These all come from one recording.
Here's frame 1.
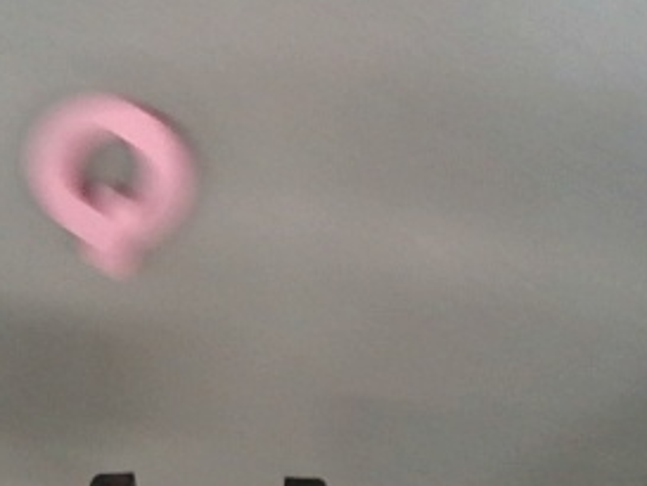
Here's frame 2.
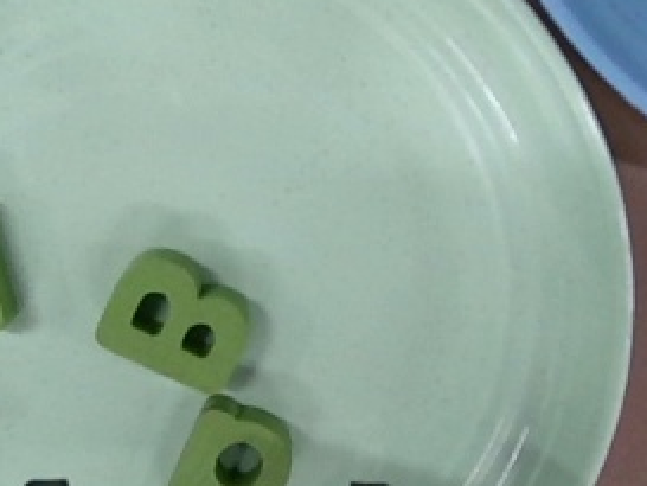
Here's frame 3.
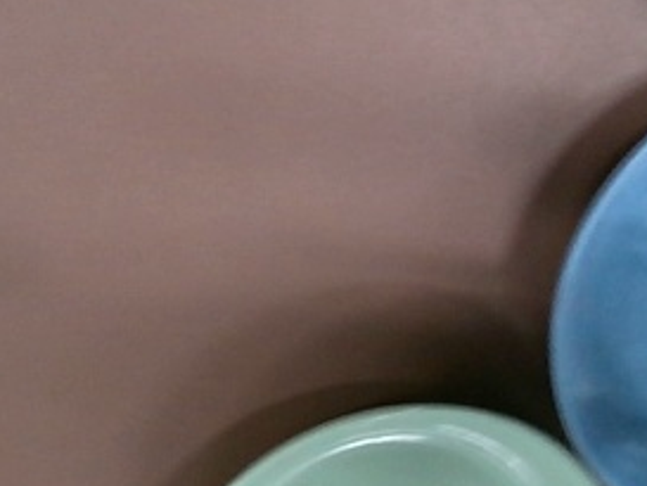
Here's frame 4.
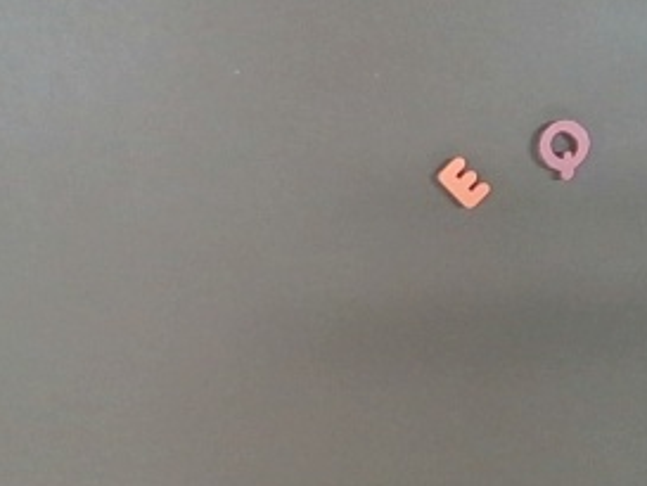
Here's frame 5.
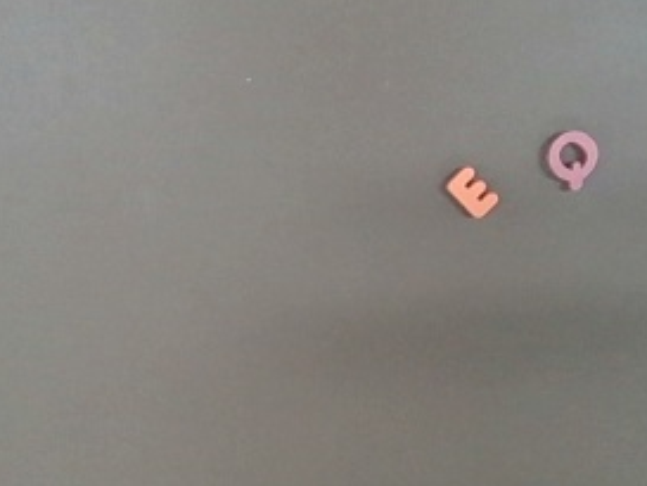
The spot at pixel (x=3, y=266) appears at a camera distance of 59 cm.
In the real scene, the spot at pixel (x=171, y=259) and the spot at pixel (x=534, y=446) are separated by 28 cm, point to point.
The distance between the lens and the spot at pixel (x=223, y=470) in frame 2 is 21 cm.
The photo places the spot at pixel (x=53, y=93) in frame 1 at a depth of 20 cm.
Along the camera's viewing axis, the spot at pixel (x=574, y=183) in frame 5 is 61 cm out.
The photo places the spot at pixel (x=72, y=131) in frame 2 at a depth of 19 cm.
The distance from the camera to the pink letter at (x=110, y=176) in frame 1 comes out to 21 cm.
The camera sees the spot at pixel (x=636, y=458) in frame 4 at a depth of 66 cm.
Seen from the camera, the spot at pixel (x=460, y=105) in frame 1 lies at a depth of 21 cm.
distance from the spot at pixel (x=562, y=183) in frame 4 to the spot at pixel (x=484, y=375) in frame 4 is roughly 14 cm
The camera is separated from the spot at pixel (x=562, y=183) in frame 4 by 62 cm.
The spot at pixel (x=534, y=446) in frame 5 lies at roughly 65 cm from the camera.
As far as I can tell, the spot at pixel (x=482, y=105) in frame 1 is 21 cm from the camera.
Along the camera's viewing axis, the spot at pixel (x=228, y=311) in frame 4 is 61 cm out.
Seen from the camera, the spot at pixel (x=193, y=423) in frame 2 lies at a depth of 21 cm.
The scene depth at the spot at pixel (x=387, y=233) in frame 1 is 22 cm.
